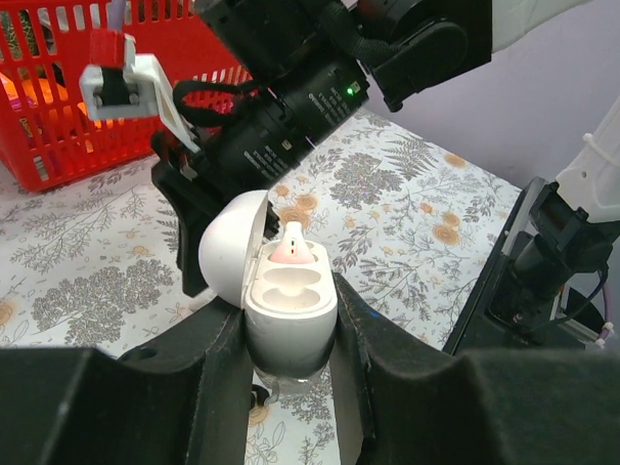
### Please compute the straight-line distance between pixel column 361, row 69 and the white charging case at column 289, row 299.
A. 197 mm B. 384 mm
A.

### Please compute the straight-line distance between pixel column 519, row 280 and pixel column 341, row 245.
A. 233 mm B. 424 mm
A.

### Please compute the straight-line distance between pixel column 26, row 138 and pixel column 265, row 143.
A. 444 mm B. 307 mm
B.

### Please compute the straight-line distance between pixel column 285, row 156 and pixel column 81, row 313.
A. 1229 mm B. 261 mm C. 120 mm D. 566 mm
B.

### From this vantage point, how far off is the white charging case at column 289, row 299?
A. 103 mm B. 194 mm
A.

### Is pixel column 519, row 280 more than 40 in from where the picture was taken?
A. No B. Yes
A.

